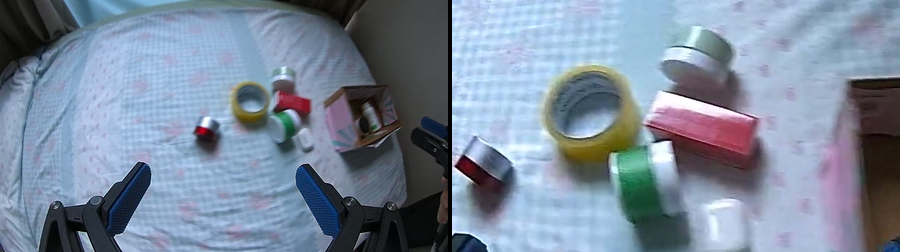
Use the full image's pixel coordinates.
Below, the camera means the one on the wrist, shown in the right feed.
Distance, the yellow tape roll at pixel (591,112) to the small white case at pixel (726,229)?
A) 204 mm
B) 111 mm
A
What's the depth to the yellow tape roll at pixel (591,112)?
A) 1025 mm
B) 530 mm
B
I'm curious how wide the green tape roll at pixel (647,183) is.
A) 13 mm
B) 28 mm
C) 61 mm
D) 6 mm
C
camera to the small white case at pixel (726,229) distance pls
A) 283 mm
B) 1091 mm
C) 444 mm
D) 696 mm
C
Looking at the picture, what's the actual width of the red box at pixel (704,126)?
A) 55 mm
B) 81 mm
A
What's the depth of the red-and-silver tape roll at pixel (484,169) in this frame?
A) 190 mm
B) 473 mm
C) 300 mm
B
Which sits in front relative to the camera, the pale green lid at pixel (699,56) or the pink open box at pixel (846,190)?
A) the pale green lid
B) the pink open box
B
